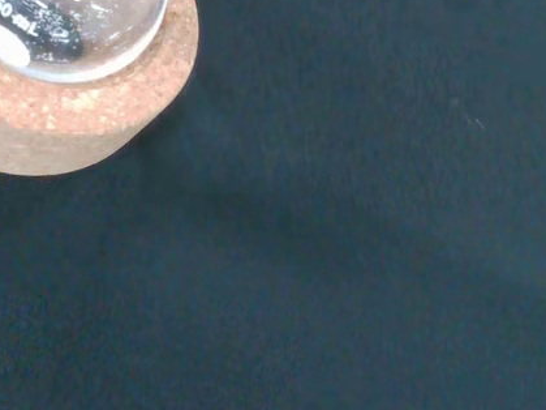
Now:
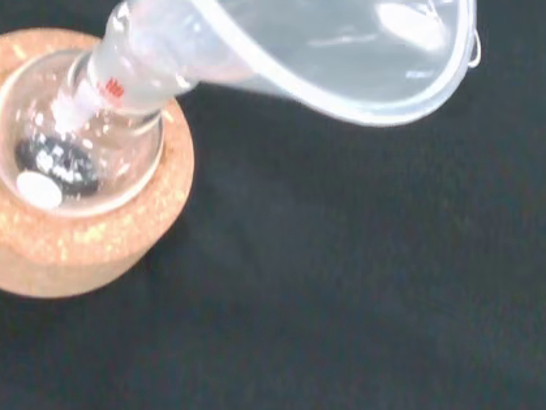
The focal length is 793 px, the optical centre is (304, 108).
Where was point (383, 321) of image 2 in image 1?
[392, 221]
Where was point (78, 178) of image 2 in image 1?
[64, 37]
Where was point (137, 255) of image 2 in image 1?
[135, 129]
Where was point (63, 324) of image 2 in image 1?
[44, 207]
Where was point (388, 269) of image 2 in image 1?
[397, 166]
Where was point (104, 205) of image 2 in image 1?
[97, 70]
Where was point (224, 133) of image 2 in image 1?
[223, 8]
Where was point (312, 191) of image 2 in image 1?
[317, 78]
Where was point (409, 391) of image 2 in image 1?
[418, 294]
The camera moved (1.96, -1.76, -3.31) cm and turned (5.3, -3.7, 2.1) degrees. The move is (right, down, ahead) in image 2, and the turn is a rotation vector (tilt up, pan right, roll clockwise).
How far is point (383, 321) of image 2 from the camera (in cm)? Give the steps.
Match in image 1: (392, 221)
Lens distortion: small
Without the rotation = (392, 221) rotated by (-5.3, 3.7, -2.1) degrees = (452, 294)
Disparity in x = 452 − 383 = 69 px
Pixels from centre = 452 − 304 = 148 px
Depth = (focal length × move right − pixels from centre × move ahead) ÷ disparity = (793 × 1.96 − 148 × (-3.31)) ÷ 69 = (1554.28 − (-489.88)) ÷ 69 = 2044.16 ÷ 69 = 29.6 cm
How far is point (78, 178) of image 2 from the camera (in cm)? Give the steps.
Match in image 1: (64, 37)
Lens distortion: small
Without the rotation = (64, 37) rotated by (-5.3, 3.7, -2.1) degrees = (119, 119)
Disparity in y = 119 − 178 = -59 px
Pixels from centre = 119 − 108 = 11 px
Depth = (focal length × move down − pixels from centre × move ahead) ÷ disparity = (793 × (-1.76) − 11 × (-3.31)) ÷ (-59) = (-1395.68 − (-36.41)) ÷ (-59) = -1359.27 ÷ (-59) = 23.0 cm
